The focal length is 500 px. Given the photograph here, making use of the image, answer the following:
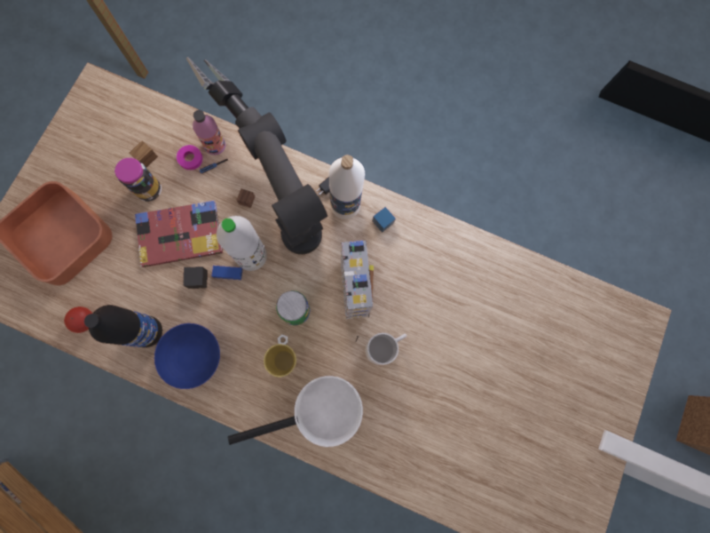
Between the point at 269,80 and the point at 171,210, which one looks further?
the point at 269,80

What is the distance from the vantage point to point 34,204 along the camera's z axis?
4.550ft

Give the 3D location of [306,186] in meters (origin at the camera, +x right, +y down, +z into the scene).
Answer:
(-0.108, -0.178, 1.110)

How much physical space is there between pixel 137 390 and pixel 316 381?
1.09 m

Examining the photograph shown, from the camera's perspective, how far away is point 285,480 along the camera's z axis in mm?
2001

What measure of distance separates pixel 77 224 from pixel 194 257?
351mm

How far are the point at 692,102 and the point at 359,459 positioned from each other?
211.9cm

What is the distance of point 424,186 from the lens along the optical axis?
7.469 feet

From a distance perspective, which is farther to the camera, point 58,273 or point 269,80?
point 269,80

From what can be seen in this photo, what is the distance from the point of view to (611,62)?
96.19 inches

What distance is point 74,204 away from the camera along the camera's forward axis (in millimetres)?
1417

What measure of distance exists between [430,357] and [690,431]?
1.40 metres

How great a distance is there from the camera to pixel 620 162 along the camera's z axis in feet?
7.67

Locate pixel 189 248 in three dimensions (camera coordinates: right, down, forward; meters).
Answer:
(-0.464, -0.051, 1.388)

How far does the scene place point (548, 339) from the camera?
4.561 feet

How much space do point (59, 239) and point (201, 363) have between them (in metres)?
0.54

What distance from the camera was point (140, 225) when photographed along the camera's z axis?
4.581 feet

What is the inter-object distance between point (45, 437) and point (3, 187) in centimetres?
110.5

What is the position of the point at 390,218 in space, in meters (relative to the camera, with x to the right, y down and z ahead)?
(0.099, -0.136, 1.397)

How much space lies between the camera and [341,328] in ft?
4.51
